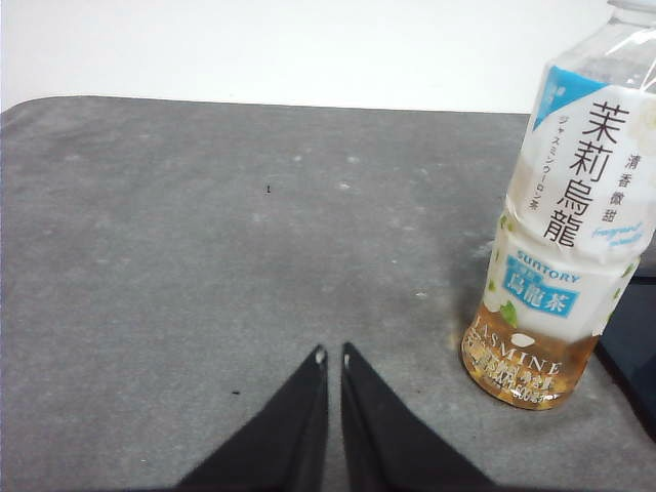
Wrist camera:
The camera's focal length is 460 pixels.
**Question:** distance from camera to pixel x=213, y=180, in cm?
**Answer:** approximately 47.2 centimeters

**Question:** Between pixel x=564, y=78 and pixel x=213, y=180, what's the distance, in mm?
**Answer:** approximately 360 millimeters

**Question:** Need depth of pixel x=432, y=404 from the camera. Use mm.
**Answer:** approximately 257 millimeters

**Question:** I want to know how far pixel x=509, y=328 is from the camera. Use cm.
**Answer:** approximately 23.8 centimeters

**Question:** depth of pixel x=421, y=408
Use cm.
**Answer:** approximately 25.4 centimeters

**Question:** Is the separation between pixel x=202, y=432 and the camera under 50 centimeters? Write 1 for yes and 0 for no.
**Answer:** 1

